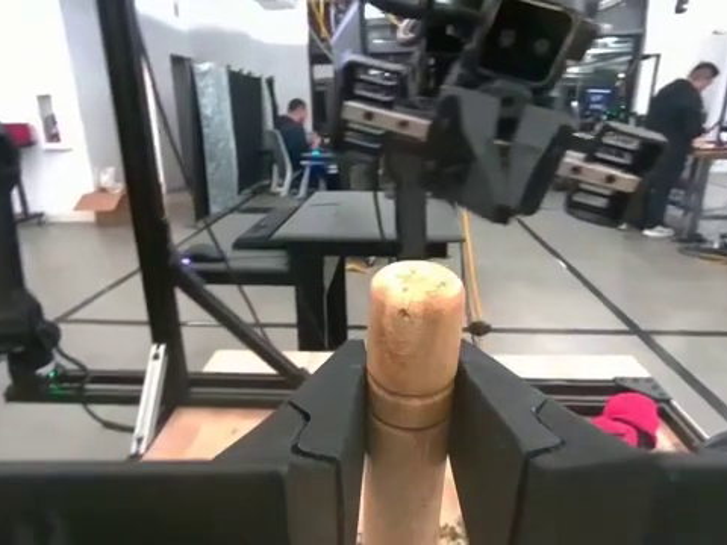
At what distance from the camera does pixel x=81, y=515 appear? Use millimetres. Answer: About 35mm
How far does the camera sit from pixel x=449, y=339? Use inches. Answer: About 3.3in
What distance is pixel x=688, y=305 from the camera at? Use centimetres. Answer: About 327.7cm
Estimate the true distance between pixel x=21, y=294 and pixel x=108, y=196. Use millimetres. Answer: About 5407mm
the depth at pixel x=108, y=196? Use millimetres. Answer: About 5500mm
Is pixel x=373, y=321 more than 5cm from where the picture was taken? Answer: Yes
